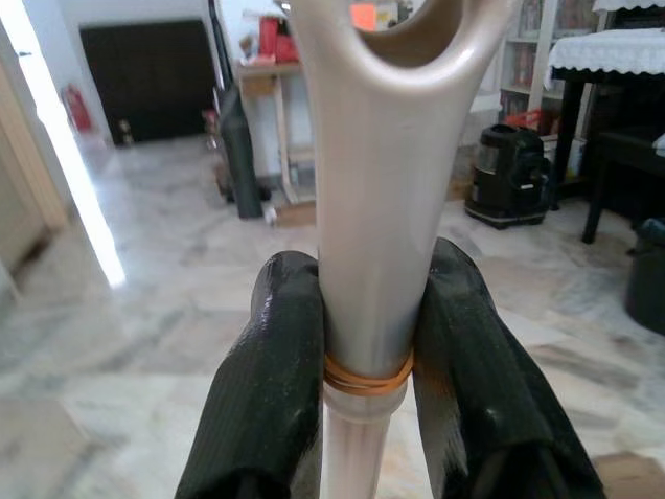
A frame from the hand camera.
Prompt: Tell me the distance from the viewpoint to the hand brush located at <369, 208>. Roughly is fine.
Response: About 0.07 m.

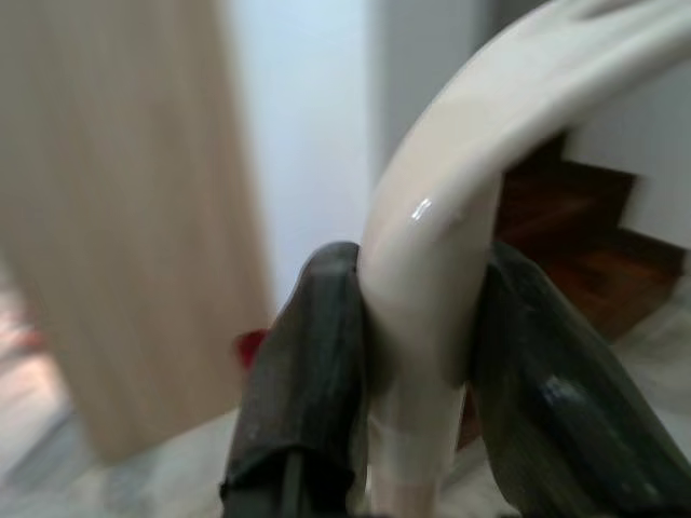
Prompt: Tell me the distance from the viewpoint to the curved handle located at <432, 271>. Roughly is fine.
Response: About 0.06 m.

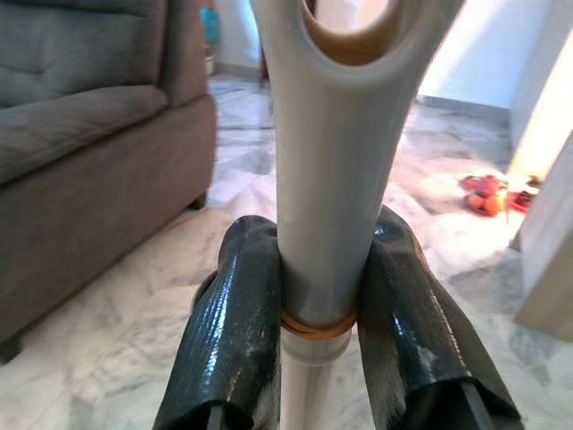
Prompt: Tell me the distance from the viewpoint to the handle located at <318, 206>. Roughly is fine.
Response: About 0.07 m.

